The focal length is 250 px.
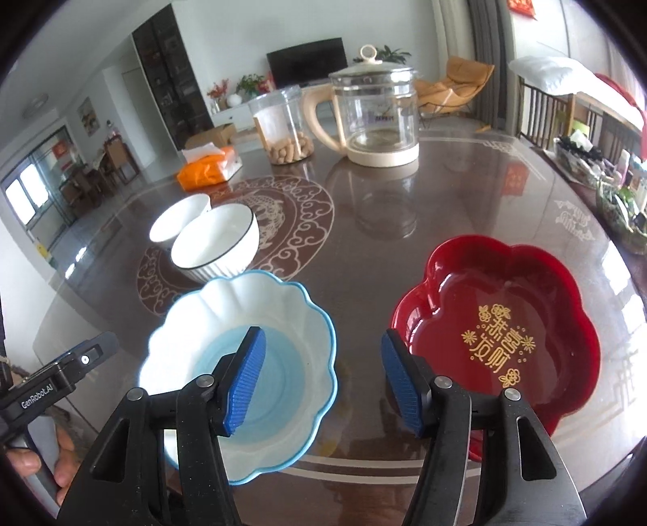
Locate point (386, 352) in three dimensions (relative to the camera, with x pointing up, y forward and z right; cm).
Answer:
(-3.9, 10.8, 3.1)

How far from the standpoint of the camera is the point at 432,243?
26.7cm

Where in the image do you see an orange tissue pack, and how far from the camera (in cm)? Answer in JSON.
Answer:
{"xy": [206, 168], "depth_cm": 49.3}

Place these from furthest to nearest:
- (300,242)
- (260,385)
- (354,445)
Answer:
(300,242) > (260,385) > (354,445)

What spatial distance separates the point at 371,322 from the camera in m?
0.22

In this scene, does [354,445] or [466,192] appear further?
[466,192]

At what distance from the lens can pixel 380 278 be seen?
0.25 m

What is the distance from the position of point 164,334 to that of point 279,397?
0.399ft

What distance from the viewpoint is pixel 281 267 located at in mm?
290

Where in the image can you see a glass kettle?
(376, 113)

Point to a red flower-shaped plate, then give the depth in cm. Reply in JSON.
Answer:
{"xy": [502, 324], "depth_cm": 16.2}

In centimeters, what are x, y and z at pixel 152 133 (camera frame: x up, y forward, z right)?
(236.9, 318.5, -294.4)

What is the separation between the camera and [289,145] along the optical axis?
1.513 feet

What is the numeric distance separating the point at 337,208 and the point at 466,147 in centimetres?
34.4

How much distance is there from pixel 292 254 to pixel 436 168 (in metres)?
0.29

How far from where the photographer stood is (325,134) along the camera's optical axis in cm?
42.7

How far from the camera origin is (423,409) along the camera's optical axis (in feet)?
0.22

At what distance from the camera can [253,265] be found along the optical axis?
0.993 ft

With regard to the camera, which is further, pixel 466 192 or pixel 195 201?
pixel 195 201

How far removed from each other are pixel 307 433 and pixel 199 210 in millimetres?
351

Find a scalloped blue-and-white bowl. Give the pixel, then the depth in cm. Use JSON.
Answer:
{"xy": [243, 320], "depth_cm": 23.2}
